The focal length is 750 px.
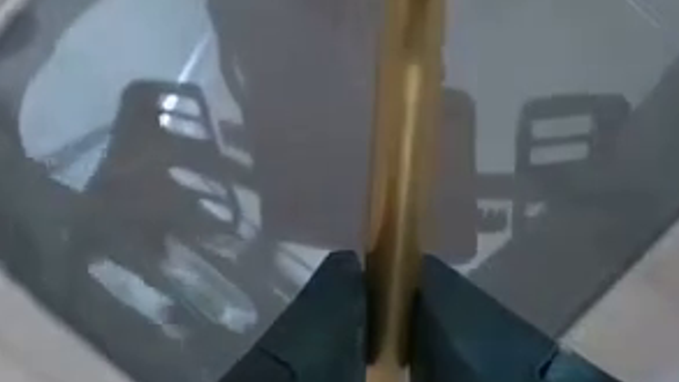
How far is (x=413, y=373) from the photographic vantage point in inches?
3.90

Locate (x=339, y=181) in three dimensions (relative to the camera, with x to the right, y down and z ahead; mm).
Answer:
(0, -2, 146)

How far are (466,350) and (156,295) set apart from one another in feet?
0.291

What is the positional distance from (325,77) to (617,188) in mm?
59

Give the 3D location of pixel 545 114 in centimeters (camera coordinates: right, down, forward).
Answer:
(3.9, -1.5, 14.2)

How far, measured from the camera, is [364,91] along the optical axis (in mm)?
142

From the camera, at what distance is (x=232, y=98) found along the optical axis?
143mm

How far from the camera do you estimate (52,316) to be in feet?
0.501

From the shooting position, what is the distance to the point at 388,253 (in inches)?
4.05

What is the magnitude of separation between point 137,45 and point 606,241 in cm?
9.7

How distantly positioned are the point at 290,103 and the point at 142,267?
1.75 inches

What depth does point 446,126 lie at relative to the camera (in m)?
0.143

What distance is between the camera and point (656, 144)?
5.60 inches

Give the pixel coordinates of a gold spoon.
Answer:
[411,35]

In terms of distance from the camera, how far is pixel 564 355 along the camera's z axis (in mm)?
75
